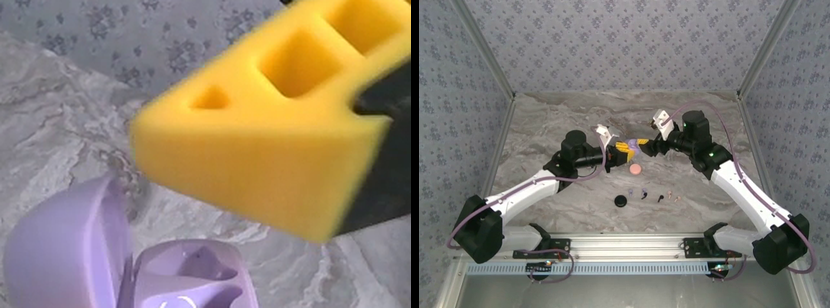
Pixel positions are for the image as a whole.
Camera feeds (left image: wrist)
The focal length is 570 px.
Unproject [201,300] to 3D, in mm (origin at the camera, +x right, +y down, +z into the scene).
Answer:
(-1, 21, 80)

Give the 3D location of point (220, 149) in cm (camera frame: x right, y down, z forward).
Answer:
(0.2, -0.1, 7.4)

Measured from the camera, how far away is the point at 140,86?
752 mm

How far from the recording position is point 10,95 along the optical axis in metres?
0.587

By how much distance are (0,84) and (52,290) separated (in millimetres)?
573

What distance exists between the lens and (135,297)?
0.260 feet

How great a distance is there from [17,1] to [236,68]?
751mm

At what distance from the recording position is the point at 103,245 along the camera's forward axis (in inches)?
3.00

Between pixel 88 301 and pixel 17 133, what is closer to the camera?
pixel 88 301

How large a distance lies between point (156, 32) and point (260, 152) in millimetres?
656

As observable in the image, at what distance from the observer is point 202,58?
0.706 m

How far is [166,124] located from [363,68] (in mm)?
27

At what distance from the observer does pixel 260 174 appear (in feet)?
0.261

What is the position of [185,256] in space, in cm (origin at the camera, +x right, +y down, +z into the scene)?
(-0.3, 1.6, 8.8)

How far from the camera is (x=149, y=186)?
0.540 metres

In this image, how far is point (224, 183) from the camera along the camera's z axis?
0.080m

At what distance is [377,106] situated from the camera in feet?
0.240

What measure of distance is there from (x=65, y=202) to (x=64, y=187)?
0.437m

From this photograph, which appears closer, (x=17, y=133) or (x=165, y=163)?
(x=165, y=163)
